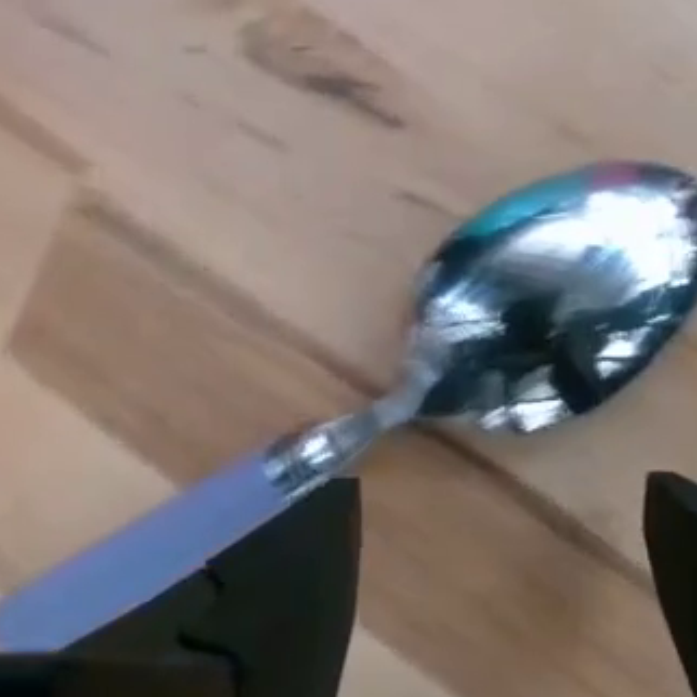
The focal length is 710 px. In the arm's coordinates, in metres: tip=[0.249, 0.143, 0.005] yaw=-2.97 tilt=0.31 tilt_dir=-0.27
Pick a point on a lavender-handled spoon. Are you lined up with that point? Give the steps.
Lavender-handled spoon: pixel (451, 384)
Spot straight below the gripper: (523, 477)
Gap right in the picture ≈ -0.010 m
Gap up in the picture ≈ 0.018 m
Picture right, in the arm's axes = (cos(yaw), sin(yaw)) = (cos(-2.97), sin(-2.97)) = (-0.985, -0.171)
Picture up, in the arm's axes = (-sin(yaw), cos(yaw)) = (0.171, -0.985)
Move = gap right · picture right + gap up · picture up = -0.010 · (-0.985, -0.171) + 0.018 · (0.171, -0.985) = (0.013, -0.016) m
Target = tip + move = (0.249, 0.143) + (0.013, -0.016) = (0.262, 0.127) m
Distance to move = √(0.013² + (-0.016)²) = 0.021 m
Lined up (within 0.02 m)? 0.021 ≥ 0.02, so no
